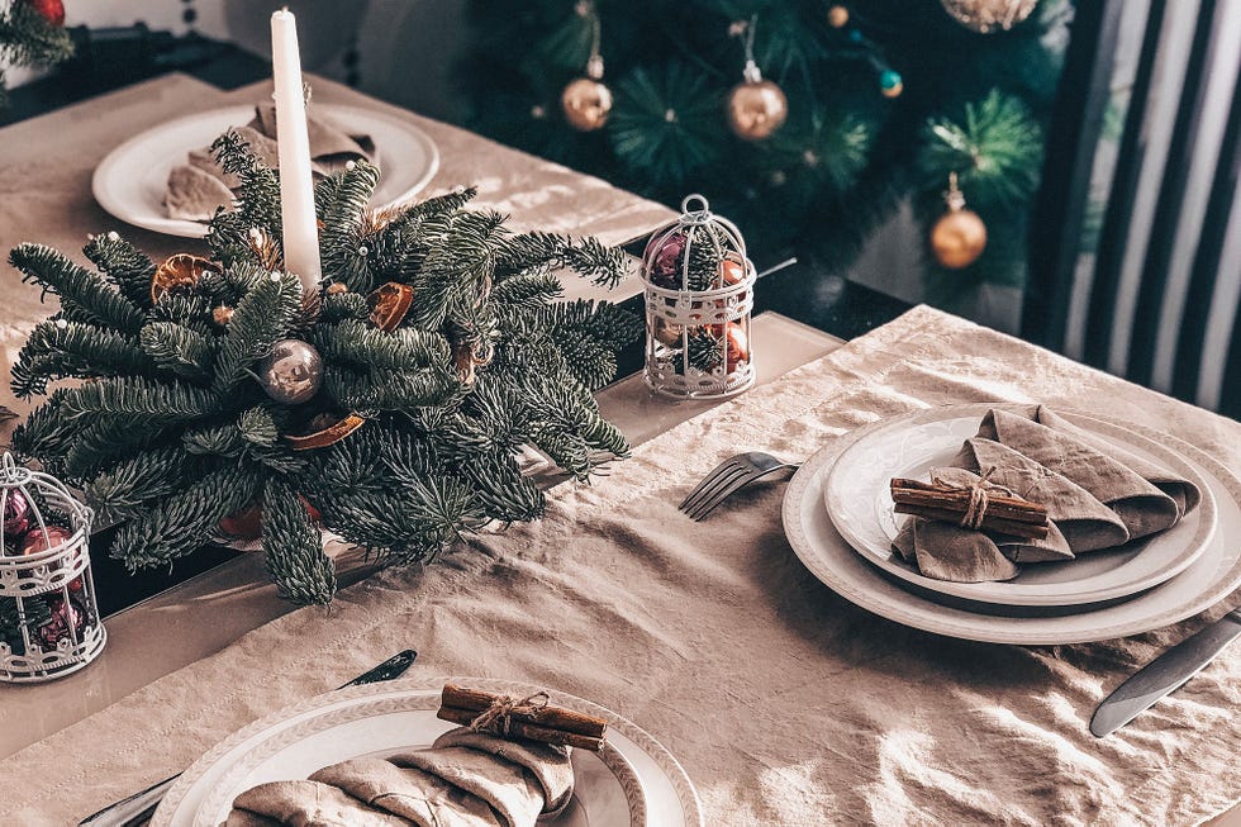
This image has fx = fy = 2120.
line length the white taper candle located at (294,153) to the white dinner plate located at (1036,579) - 491 mm.
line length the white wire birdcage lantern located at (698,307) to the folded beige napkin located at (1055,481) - 291 mm.
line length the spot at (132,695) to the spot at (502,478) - 248 mm.
